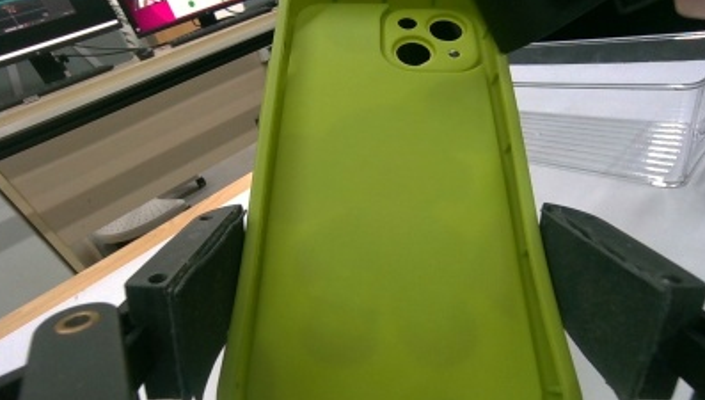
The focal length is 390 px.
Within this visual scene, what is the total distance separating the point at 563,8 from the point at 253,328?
113mm

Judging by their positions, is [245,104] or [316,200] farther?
[245,104]

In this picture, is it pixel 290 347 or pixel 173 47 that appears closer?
pixel 290 347

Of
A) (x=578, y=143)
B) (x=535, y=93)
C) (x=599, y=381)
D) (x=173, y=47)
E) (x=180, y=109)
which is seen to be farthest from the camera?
(x=173, y=47)

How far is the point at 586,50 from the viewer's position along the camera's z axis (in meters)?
0.342

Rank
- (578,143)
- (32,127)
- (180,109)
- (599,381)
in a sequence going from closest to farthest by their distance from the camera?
(599,381)
(578,143)
(32,127)
(180,109)

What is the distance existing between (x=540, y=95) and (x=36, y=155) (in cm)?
134.7

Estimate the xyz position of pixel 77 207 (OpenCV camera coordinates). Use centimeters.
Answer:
(-89.2, 2.3, 123.2)

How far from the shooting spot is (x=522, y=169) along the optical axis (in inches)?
3.85

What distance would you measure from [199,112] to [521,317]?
147.2cm

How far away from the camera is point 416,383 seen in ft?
0.276

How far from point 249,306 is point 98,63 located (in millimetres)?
2117

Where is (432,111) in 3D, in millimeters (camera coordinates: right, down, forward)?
(24, -26, 115)

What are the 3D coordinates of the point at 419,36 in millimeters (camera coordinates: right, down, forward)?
(23, -56, 133)

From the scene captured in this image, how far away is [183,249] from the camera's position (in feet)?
0.230

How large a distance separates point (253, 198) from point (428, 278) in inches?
1.84

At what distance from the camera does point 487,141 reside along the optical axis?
4.30 inches

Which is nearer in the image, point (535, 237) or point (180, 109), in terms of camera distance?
point (535, 237)

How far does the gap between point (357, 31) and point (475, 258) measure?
8.7 centimetres

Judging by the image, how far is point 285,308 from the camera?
0.090 meters

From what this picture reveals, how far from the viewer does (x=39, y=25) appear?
1350 millimetres

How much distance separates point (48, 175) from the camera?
3.810 feet

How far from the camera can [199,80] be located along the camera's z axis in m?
1.361
